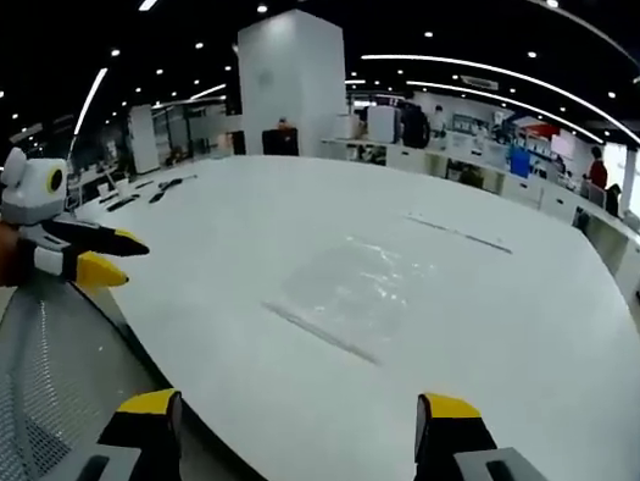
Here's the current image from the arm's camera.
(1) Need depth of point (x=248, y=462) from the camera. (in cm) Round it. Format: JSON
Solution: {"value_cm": 14}
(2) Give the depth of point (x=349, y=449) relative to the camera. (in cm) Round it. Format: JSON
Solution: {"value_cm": 15}
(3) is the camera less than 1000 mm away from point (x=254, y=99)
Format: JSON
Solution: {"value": false}
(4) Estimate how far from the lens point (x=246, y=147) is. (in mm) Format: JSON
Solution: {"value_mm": 3213}
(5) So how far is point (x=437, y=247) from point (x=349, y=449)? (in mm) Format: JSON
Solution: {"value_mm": 403}
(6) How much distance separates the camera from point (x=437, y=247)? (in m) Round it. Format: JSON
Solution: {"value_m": 0.47}
